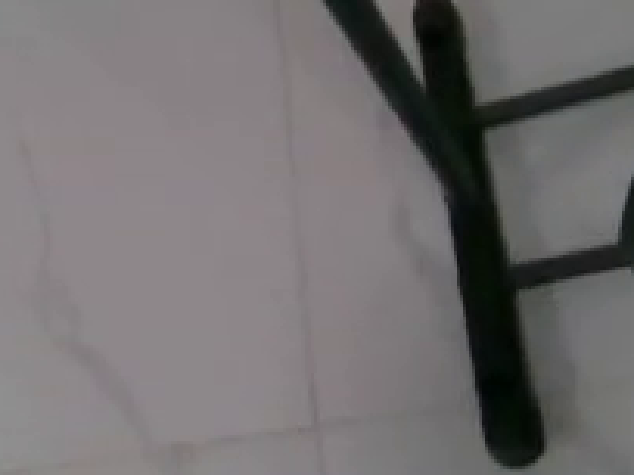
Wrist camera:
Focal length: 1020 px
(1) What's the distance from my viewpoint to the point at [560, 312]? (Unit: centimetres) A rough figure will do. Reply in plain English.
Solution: Measured from the camera, the point at [560, 312] is 80 cm away.
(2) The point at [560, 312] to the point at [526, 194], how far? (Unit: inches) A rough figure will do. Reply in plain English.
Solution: The real-world distance between the point at [560, 312] and the point at [526, 194] is approximately 4 in.
